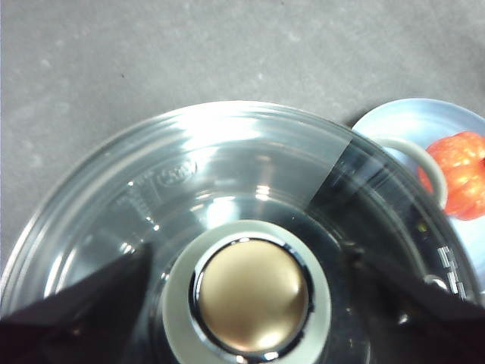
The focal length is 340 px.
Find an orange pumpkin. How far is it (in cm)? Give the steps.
Pixel: (458, 153)
Edges: (455, 135), (455, 216)
Apparent size = 216 - 135 = 81 px
Real size: about 7.7 cm
Depth = focal length * real size / apparent size = 340 * 7.7 / 81 = 32.3 cm
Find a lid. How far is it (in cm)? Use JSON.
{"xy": [174, 185], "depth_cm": 22.3}
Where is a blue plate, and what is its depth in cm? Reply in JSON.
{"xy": [420, 120], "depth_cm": 38.4}
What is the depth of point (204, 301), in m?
0.124
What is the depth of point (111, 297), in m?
0.097
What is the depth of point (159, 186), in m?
0.219
